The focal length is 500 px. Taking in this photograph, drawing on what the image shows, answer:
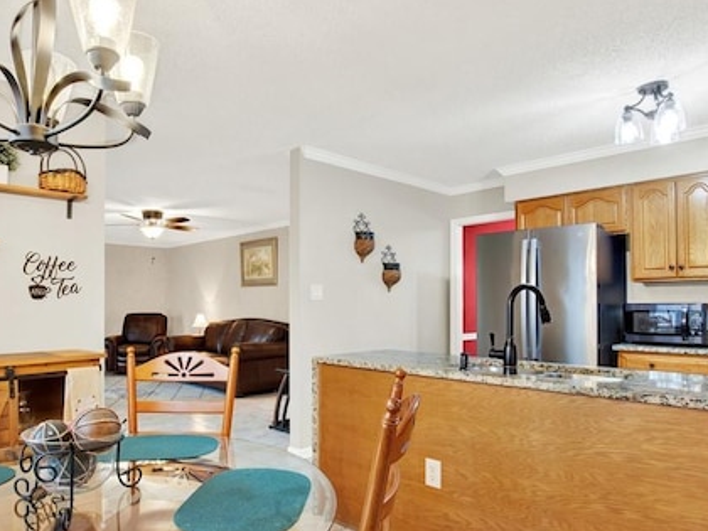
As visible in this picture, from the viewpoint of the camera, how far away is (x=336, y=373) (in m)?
2.68

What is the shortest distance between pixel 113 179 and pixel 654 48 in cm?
438

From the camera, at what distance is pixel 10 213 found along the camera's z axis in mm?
2516

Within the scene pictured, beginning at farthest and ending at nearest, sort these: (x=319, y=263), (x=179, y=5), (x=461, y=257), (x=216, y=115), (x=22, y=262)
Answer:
(x=461, y=257) > (x=319, y=263) > (x=216, y=115) > (x=22, y=262) > (x=179, y=5)

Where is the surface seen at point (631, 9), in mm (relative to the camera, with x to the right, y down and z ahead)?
(1132, -1053, 2282)

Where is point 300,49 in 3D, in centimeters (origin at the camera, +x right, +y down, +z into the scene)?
(-27, -103, 246)

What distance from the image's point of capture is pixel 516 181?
461 cm

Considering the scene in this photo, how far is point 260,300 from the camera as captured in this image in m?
7.64

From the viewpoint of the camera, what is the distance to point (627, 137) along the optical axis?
2925 mm

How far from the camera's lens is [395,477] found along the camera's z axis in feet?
3.26

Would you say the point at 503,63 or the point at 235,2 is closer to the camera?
the point at 235,2

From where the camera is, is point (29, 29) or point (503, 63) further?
point (503, 63)

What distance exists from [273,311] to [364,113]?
4.63 metres

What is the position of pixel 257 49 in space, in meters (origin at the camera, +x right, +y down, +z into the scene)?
(-0.48, -1.03, 2.44)

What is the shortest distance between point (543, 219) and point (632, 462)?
9.69 ft

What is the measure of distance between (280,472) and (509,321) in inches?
48.4

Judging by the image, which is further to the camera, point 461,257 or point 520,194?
point 461,257

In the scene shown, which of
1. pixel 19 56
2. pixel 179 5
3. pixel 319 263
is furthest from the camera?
pixel 319 263

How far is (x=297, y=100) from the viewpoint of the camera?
305 centimetres

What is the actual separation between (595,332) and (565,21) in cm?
219

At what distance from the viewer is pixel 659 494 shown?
1720 mm

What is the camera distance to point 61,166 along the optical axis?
2988 millimetres

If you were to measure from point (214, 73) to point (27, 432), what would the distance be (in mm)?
2111
